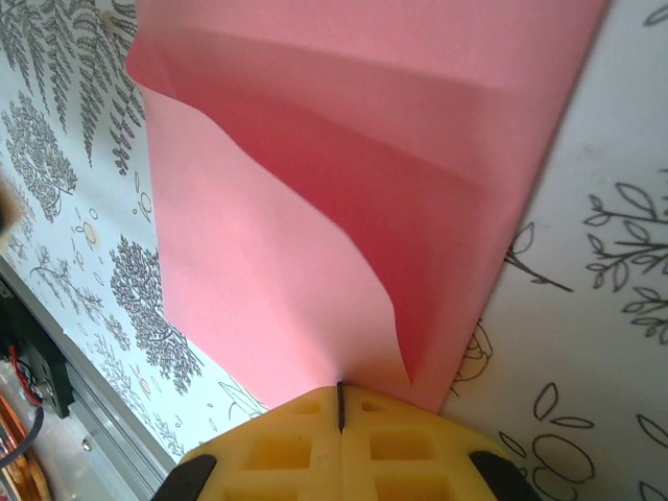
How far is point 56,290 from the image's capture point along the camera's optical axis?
8.87 inches

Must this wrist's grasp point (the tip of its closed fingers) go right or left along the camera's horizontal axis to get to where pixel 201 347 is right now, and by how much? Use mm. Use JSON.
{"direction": "left", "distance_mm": 45}

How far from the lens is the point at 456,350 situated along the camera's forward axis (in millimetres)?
70

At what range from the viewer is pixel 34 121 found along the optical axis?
16.1 cm

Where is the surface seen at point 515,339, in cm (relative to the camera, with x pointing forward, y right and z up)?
(6.3, 2.8, -1.4)

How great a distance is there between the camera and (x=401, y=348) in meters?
0.08

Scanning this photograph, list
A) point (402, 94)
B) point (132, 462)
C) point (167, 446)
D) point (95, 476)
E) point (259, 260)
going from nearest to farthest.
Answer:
1. point (402, 94)
2. point (259, 260)
3. point (167, 446)
4. point (132, 462)
5. point (95, 476)

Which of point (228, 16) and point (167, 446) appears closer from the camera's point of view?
point (228, 16)

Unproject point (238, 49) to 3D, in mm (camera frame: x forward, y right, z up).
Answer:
(78, -19, 39)

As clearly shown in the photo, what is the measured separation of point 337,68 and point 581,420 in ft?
0.22

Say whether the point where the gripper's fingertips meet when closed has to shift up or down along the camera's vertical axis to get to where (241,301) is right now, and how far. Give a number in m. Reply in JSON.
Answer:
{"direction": "up", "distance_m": 0.022}

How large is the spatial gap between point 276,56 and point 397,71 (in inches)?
1.00

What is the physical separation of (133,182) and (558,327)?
120mm

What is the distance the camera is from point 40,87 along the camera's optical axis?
0.476ft

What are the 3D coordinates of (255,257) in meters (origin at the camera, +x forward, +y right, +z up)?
(0.098, -0.020, -0.002)

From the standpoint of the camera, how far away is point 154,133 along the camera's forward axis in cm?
10.7

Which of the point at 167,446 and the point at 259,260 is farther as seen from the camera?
the point at 167,446

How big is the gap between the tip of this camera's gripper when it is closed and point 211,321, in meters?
0.05

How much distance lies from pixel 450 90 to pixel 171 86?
70mm

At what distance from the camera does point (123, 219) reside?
0.14 meters

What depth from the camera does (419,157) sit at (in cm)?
6.2

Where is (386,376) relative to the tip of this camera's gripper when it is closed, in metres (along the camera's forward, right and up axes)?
(-0.011, 0.009, 0.010)

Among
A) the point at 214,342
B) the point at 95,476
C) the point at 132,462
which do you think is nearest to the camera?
the point at 214,342

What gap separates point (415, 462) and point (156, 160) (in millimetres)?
98

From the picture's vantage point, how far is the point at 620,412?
0.06 meters

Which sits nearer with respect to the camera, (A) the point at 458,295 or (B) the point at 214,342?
(A) the point at 458,295

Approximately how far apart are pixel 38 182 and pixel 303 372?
16.3 centimetres
